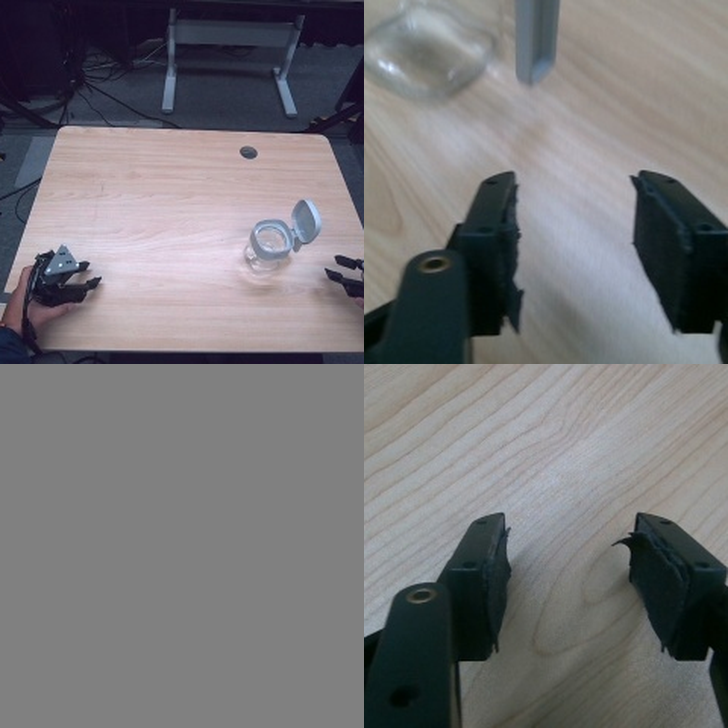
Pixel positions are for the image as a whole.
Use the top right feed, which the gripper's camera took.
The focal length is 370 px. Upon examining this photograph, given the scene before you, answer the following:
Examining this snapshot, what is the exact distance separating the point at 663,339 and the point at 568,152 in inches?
3.42

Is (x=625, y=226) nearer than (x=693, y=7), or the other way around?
(x=625, y=226)

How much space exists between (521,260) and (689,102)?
129 mm

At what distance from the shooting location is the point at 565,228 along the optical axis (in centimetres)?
15.2

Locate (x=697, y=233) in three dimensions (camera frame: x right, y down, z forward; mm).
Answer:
(29, 10, 70)

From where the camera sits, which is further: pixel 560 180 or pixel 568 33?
pixel 568 33

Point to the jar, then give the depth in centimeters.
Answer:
(423, 47), 19.5 centimeters

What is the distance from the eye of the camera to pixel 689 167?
0.18 meters

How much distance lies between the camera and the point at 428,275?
0.215 feet

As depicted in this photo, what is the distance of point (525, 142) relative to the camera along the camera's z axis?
172 millimetres

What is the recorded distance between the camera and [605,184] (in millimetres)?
165

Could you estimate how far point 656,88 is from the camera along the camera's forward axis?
20.2 centimetres

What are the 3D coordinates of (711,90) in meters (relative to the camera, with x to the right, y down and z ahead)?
(0.095, -0.052, 0.207)

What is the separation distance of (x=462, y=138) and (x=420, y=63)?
0.176ft

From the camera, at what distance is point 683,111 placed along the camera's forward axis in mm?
195

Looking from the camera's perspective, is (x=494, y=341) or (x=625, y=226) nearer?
(x=494, y=341)

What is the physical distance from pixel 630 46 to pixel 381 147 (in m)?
0.15

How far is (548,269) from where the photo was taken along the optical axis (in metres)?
0.14
